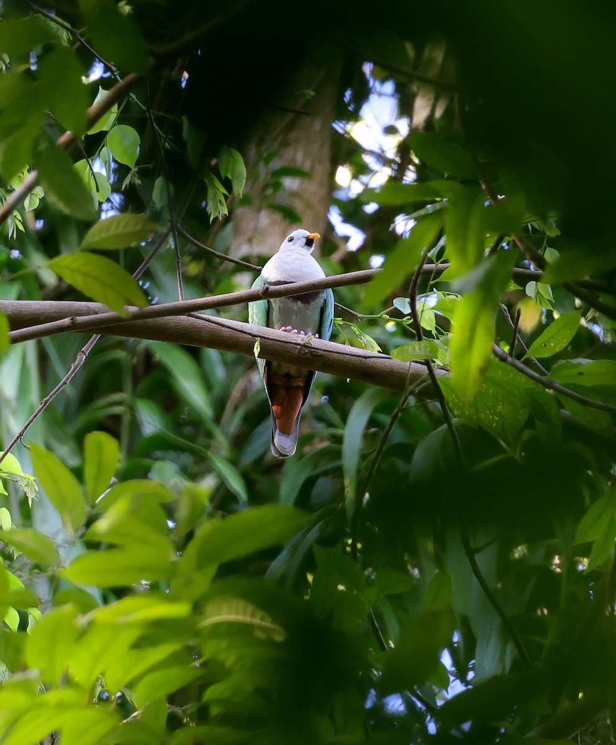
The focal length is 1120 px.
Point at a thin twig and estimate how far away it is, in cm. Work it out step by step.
Position in the image: (185, 305)
Opposite edges: (10, 335), (376, 269)
Span in pixels = √((376 − 10)² + (335 − 269)²) = 372 px
Actual span ≈ 46.7 cm
Depth = focal length × actual span ÷ span in pixels = 1120 × 46.7 ÷ 372 = 140.6 cm
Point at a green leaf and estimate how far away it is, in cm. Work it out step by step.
Position in the image: (477, 325)
Opposite edges: (458, 394), (500, 252)
Span in pixels = √((500 − 458)² + (394 − 252)²) = 148 px
Actual span ≈ 12.0 cm
Depth = focal length × actual span ÷ span in pixels = 1120 × 12.0 ÷ 148 = 90.8 cm
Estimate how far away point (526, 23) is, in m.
0.657
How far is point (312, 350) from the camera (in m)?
1.674
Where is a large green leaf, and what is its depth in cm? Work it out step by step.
Position in the image: (119, 567)
Opposite edges: (61, 571), (171, 562)
Span in pixels = √((171 − 61)² + (571 − 562)²) = 110 px
Actual span ≈ 8.1 cm
Depth = focal length × actual span ÷ span in pixels = 1120 × 8.1 ÷ 110 = 82.5 cm
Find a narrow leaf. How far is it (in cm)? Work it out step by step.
Position in the image: (100, 280)
Opposite edges: (52, 259), (146, 302)
Span in pixels = √((146 − 52)² + (302 − 259)²) = 103 px
Actual span ≈ 9.2 cm
Depth = focal length × actual span ÷ span in pixels = 1120 × 9.2 ÷ 103 = 100.0 cm
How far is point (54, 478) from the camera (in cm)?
93.0
